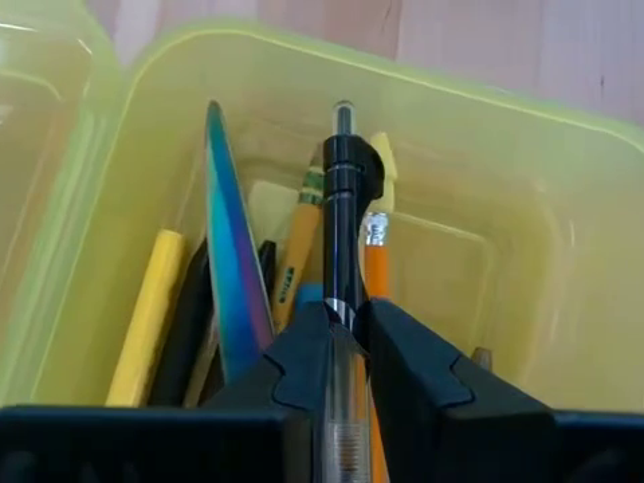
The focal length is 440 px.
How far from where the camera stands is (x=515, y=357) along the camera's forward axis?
0.142 m

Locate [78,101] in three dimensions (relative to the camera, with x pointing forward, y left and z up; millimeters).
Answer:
(139, 82, 47)

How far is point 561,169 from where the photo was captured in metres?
0.151

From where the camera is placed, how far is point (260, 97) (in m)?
0.144

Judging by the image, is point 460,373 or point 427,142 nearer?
point 460,373

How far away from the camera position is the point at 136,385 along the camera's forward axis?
12.4 cm

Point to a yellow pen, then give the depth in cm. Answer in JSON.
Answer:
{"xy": [146, 315], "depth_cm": 12.8}

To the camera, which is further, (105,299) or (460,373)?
(105,299)

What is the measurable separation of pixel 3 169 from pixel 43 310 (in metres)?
0.049

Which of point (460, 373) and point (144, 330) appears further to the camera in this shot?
point (144, 330)

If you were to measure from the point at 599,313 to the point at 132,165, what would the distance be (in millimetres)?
158

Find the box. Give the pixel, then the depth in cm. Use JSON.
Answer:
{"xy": [526, 128], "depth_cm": 15.1}

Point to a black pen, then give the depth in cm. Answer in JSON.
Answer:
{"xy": [338, 189], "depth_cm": 11.2}

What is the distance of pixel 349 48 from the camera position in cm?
14.9

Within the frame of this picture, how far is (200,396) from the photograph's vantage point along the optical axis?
0.425 feet

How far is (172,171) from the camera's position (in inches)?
5.42

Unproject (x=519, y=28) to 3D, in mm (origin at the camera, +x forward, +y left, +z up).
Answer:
(155, -68, 73)

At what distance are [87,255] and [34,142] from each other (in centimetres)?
4.3

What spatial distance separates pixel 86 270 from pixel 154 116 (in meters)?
0.054

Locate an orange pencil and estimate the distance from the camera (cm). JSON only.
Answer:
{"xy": [377, 262], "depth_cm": 13.3}

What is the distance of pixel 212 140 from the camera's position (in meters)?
0.133
